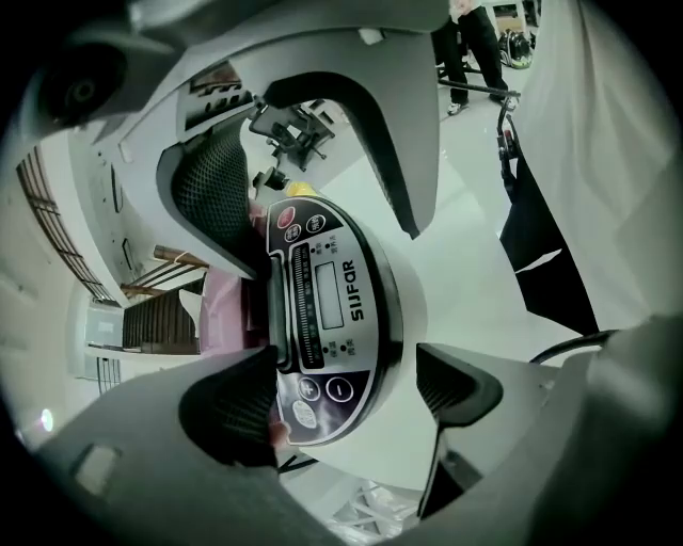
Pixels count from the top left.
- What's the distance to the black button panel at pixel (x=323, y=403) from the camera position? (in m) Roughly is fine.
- Depth: 0.08 m.
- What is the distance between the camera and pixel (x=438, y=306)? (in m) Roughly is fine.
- Somewhere near 0.23 m.
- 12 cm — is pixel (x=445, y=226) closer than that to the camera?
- no
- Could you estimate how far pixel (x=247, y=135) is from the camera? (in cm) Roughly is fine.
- Depth: 166 cm.
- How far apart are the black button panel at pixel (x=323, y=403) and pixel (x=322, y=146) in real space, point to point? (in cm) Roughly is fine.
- approx 253 cm
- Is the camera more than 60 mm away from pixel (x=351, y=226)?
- yes
